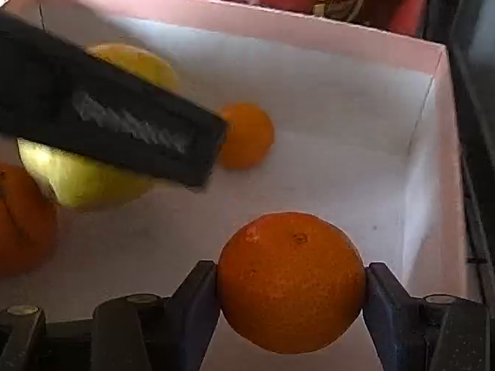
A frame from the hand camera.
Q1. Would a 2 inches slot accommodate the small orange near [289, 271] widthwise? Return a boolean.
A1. True

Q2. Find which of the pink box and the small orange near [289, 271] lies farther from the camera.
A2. The pink box.

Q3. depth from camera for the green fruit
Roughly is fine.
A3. Around 6 inches.

